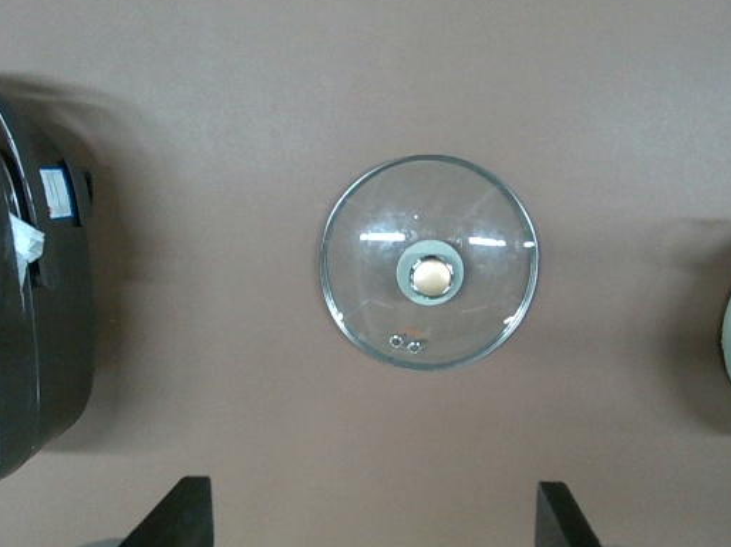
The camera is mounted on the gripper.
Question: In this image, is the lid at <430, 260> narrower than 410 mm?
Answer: Yep

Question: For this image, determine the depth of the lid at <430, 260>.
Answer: 0.560 m

